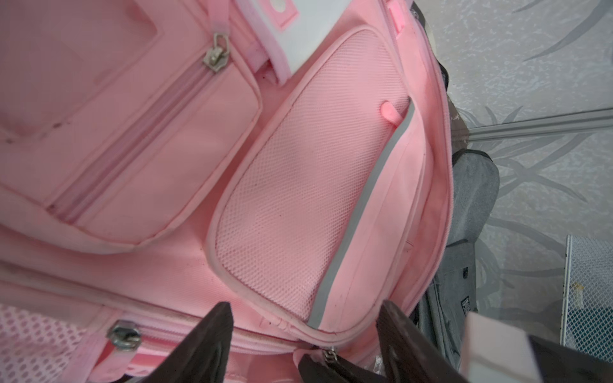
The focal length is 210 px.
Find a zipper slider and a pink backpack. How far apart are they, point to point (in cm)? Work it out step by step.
Zipper slider: at (215, 59), depth ≈ 10.4 cm
Pink backpack: at (226, 150), depth ≈ 11.5 cm
Gap across the image ≈ 4.0 cm
Depth gap = 11.5 - 10.4 = 1.1 cm
Distance = sqrt(gap across the image^2 + depth gap^2) = sqrt(4.0^2 + 1.1^2) = 4.1 cm
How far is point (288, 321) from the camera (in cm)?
12.8
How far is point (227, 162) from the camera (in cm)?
11.6
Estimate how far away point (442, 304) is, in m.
0.443
